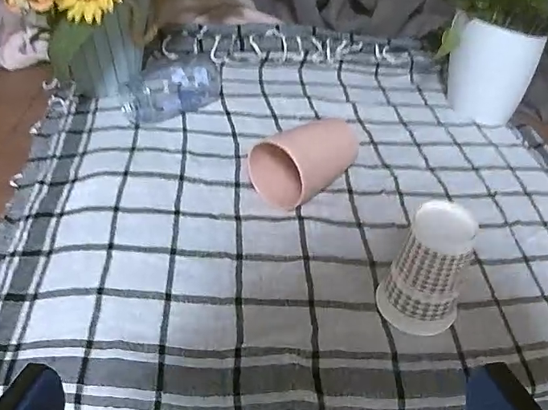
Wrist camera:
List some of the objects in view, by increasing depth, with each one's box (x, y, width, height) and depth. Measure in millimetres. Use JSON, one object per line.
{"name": "patterned paper cup", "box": [375, 201, 103, 134], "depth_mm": 371}
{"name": "pink cup", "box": [247, 119, 111, 92], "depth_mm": 491}
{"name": "clear plastic bottle", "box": [121, 55, 100, 69], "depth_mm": 580}
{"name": "white plant pot", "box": [447, 11, 99, 115], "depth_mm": 614}

